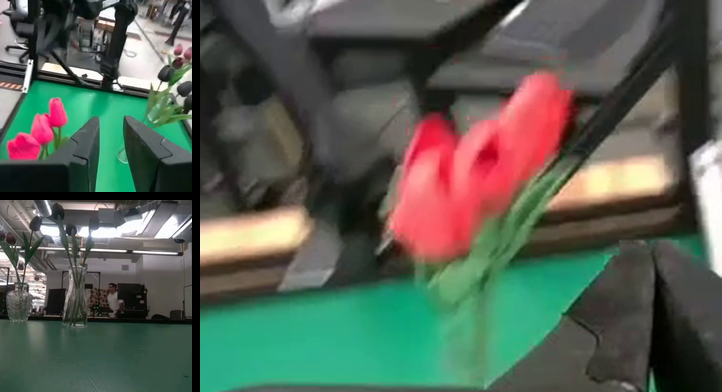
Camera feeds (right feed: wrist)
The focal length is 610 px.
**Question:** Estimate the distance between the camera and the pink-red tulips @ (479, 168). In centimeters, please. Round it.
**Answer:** 22

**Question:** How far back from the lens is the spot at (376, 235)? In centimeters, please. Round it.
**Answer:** 66

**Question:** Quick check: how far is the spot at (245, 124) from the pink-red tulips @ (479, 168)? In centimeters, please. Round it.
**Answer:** 240

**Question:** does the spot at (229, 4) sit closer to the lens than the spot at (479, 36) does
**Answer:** yes

